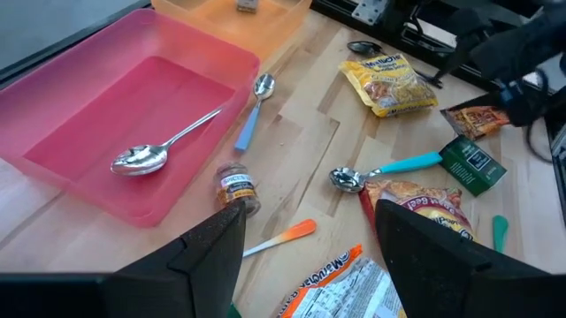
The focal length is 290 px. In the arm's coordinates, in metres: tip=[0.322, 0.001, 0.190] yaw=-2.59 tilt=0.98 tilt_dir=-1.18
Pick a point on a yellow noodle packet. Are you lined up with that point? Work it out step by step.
Yellow noodle packet: at (392, 89)
Going straight down, the gripper lands at: (250, 302)
Offset right in the picture: about 0.201 m
Offset up in the picture: about 0.307 m
Picture right, in the arm's axes = (cos(yaw), sin(yaw)) = (cos(-2.59), sin(-2.59)) = (-0.852, -0.524)
Picture up, in the arm's axes = (-sin(yaw), cos(yaw)) = (0.524, -0.852)
Move = offset right * picture right + offset up * picture up = 0.201 * (-0.852, -0.524) + 0.307 * (0.524, -0.852) = (-0.010, -0.367) m
Target = tip + move = (0.322, 0.001) + (-0.010, -0.367) = (0.312, -0.366) m
Length of the move = sqrt((-0.010)^2 + (-0.367)^2) = 0.367 m
Lined up (within 0.02 m)? 0.367 >= 0.02, so no
